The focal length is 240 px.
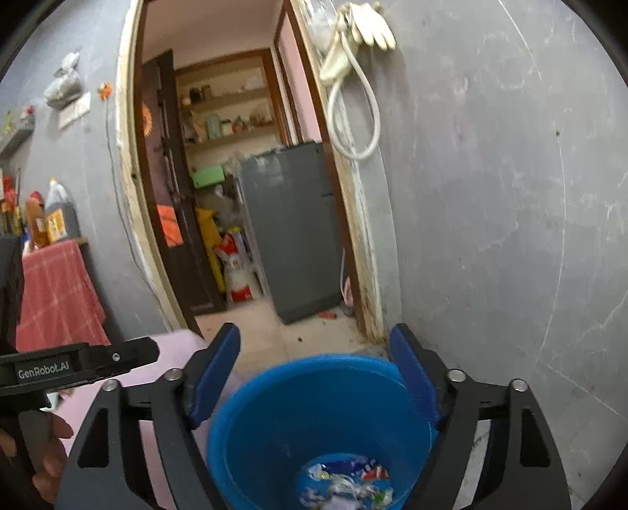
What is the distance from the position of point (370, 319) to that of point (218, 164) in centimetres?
166.6

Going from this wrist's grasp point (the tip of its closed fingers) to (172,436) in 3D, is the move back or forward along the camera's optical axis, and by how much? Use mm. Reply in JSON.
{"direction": "back", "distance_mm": 82}

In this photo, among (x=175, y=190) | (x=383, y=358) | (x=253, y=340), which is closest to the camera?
(x=383, y=358)

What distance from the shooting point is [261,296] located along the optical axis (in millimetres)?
1658

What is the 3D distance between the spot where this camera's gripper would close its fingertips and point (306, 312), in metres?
1.15

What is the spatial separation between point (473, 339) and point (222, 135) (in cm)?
209.4

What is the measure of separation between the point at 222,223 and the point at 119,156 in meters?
1.11

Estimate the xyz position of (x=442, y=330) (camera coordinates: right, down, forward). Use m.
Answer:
(0.416, 0.220, 0.671)

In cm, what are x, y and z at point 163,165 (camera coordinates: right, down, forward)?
(-95.7, -62.5, 125.2)

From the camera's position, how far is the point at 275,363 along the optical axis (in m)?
0.97

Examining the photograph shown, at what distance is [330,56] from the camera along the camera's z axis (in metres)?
0.53

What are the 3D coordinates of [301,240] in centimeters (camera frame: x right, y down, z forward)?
(-5.1, -10.4, 114.7)

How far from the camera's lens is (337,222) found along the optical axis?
118.1cm

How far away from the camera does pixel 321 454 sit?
38.5 cm

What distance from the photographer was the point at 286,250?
1.14 metres

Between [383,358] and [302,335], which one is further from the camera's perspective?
[302,335]

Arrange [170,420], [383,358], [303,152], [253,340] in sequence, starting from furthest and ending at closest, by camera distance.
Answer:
[253,340]
[303,152]
[383,358]
[170,420]

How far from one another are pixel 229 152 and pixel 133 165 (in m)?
1.35

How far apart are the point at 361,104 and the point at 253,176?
0.56 m

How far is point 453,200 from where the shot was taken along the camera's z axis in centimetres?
50.0

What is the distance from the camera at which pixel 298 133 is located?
168.7 cm

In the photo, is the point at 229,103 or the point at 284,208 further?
the point at 229,103

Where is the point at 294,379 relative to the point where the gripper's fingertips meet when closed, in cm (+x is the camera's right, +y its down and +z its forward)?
(-2.7, 13.8, 20.2)

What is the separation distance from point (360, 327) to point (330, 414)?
68.3 cm

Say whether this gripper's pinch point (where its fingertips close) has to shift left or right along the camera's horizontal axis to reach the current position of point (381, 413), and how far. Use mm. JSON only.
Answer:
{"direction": "right", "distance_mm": 106}

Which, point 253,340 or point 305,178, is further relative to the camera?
point 253,340

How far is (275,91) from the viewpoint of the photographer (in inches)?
64.63
